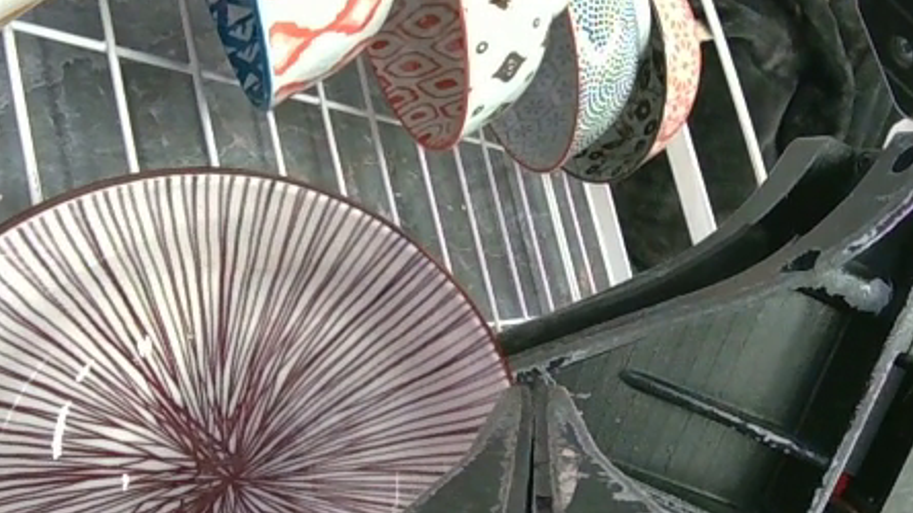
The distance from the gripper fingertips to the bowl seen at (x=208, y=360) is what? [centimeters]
7.5 cm.

